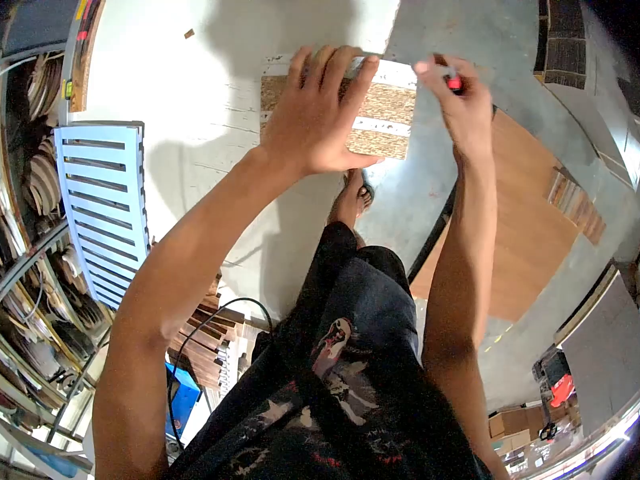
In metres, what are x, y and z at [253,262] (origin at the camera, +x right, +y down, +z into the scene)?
(-0.132, 0.044, 0.480)

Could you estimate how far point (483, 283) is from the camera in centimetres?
23.9

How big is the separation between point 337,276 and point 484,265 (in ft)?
1.058

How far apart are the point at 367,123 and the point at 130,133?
0.387 meters

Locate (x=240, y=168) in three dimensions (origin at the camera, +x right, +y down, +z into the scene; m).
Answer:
(-0.084, -0.079, 0.250)

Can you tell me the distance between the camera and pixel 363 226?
4.171 ft

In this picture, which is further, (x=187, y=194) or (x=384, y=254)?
(x=384, y=254)

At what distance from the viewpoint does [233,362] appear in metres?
0.599

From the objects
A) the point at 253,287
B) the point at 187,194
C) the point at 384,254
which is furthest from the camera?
the point at 384,254

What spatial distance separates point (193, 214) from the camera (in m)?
0.228

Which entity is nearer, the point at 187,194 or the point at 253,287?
the point at 187,194

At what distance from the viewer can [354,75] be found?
224 millimetres

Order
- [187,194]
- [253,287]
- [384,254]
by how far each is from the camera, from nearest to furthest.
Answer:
[187,194] → [253,287] → [384,254]

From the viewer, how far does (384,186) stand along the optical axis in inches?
47.30

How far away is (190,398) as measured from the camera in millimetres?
666

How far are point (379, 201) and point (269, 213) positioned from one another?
909mm

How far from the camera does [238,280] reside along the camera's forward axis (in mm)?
502

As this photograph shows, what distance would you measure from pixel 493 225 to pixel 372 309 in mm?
307

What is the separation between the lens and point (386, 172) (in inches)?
46.62

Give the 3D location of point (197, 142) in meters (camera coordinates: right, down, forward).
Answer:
(-0.199, -0.165, 0.350)

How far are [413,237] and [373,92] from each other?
1146 millimetres

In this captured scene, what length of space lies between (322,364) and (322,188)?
0.264m
